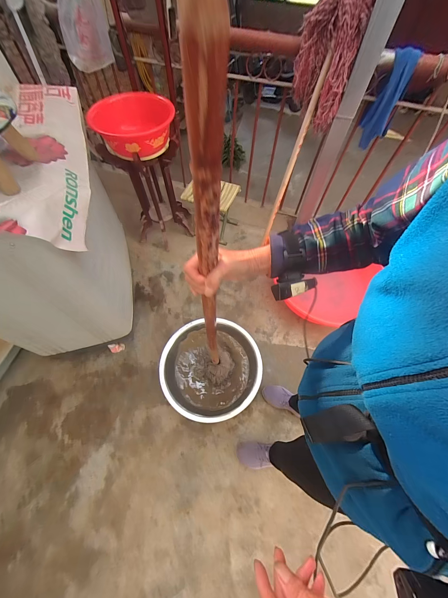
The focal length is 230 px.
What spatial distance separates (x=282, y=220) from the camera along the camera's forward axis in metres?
1.648

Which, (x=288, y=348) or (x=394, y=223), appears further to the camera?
(x=288, y=348)

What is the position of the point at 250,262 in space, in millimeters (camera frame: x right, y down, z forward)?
(43, -58, 372)

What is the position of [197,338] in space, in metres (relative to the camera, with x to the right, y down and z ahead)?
(-0.139, 0.206, 1.229)

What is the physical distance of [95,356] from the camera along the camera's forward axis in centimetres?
124.5

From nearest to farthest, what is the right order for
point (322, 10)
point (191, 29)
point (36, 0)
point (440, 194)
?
point (191, 29) → point (440, 194) → point (322, 10) → point (36, 0)

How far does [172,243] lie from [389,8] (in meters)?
1.347

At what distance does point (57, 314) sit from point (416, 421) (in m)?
1.002

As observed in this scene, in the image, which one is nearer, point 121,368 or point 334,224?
point 334,224

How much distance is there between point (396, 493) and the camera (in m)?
0.284

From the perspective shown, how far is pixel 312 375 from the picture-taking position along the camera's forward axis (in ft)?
1.410

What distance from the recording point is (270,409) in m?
1.136

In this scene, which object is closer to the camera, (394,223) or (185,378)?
(394,223)

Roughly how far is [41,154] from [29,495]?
128.0 cm

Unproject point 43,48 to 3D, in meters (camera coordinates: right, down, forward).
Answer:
(-0.939, -1.303, 1.212)

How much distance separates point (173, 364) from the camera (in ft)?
3.840

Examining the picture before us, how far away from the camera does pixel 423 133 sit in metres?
1.185

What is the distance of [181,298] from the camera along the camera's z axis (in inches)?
56.68

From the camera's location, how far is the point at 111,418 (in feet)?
3.604

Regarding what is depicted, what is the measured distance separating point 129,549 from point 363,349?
121.2cm

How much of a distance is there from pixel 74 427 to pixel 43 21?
1.976 metres

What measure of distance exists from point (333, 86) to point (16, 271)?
1330 mm

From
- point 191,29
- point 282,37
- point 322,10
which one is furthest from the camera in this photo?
point 282,37
